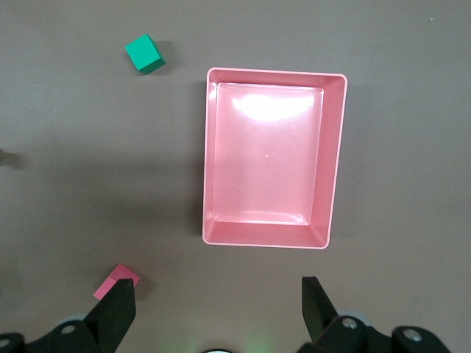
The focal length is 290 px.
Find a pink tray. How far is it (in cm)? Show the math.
Position in the image: (274, 121)
Endpoints: (270, 245), (277, 71)
Size in pixels = √((277 - 270)² + (245 - 71)²) = 174 px
Actual size ≈ 32.5 cm
Distance from the camera = focal length · actual size / size in pixels = 290 · 32.5 / 174 = 54.2 cm
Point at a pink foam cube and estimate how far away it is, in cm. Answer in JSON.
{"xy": [121, 272], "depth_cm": 64.5}
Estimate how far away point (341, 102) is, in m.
0.502
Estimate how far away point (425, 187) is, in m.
0.621
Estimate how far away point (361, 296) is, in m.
0.675
